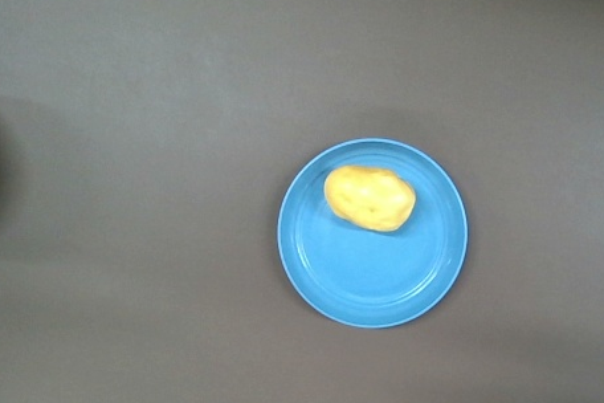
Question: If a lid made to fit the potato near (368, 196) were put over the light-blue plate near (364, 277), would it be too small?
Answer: yes

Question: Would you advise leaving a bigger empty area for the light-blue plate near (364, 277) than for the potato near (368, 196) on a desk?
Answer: yes

